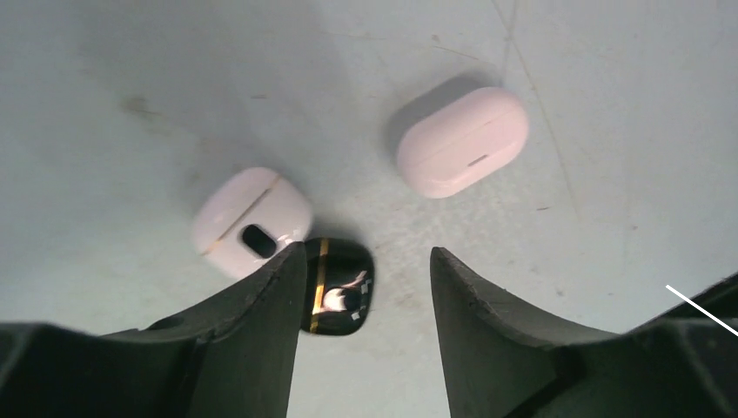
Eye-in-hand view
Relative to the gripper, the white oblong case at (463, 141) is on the right.
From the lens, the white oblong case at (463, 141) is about 0.179 meters away.
